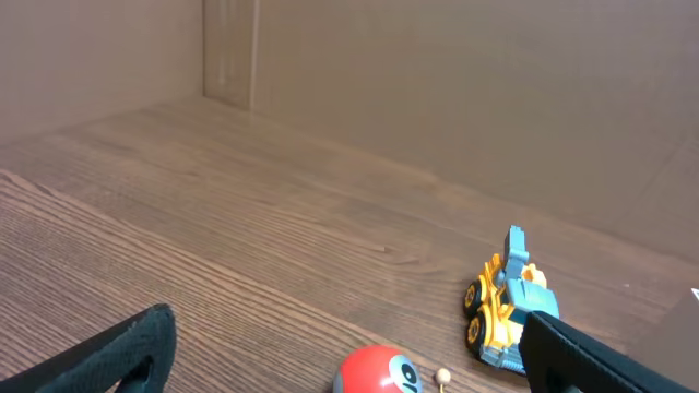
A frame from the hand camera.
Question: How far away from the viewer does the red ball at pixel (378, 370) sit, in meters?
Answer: 0.214

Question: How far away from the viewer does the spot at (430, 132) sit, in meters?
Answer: 0.585

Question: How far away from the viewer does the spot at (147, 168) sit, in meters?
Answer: 0.443

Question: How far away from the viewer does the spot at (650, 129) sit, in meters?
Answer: 0.483

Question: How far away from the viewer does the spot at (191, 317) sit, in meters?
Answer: 0.281

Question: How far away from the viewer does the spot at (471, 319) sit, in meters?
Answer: 0.341

